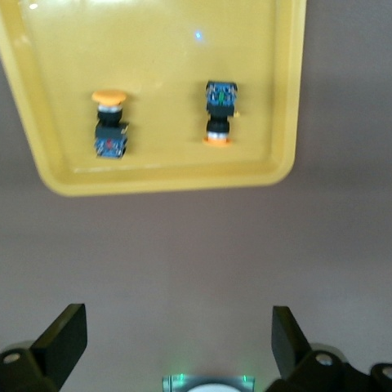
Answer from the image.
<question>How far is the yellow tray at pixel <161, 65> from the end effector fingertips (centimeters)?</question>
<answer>roughly 30.9 centimeters</answer>
